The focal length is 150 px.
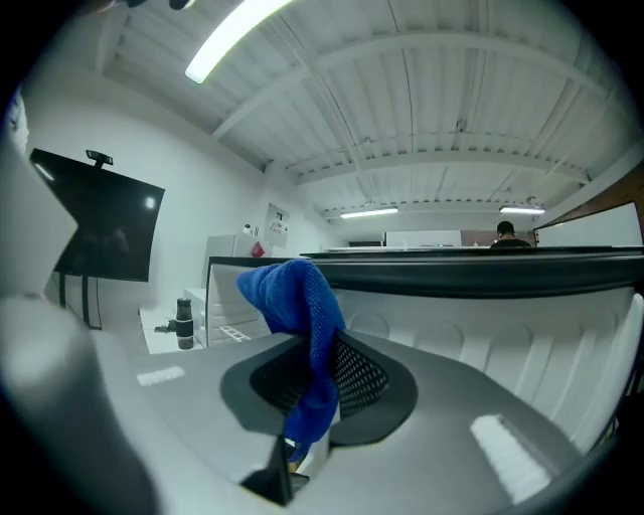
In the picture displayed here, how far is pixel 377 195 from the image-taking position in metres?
2.982

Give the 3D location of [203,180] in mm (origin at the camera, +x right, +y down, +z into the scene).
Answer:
(-1404, -860, 1386)

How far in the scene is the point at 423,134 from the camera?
4.503 ft

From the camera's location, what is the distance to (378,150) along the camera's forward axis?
1.824 m

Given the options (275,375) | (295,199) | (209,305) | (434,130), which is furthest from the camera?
(295,199)

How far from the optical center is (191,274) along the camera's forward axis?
130.7 centimetres

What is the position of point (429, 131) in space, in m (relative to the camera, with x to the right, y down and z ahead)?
(1.252, -1.480, 1.303)

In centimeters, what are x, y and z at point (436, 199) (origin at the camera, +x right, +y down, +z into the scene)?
(238.4, -117.5, 272.4)

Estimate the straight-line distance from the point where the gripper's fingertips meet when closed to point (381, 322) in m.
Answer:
0.058

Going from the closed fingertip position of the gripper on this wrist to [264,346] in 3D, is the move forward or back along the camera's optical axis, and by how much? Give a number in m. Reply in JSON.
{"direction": "back", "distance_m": 0.035}

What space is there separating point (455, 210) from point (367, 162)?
2244mm

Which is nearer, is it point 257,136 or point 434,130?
point 434,130

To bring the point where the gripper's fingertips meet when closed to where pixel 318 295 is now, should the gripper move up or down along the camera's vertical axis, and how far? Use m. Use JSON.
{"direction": "up", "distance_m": 0.028}

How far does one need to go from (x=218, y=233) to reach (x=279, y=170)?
1.435m

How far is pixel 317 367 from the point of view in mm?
86

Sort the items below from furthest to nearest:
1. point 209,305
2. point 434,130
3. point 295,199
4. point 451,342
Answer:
point 295,199, point 434,130, point 209,305, point 451,342

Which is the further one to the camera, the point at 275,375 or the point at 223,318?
the point at 223,318

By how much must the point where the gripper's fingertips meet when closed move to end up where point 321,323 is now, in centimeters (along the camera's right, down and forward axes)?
(0.5, -0.9, -1.5)

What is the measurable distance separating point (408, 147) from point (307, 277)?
95.35 inches

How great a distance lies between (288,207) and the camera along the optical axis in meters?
2.514

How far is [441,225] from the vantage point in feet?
9.357

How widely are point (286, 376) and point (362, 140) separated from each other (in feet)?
7.584

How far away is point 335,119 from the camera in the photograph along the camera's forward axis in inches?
49.20

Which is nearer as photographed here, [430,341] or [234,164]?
[430,341]

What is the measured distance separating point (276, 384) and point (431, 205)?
3.758m

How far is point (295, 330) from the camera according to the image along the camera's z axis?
9.3 centimetres

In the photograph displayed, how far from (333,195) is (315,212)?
61.1 cm
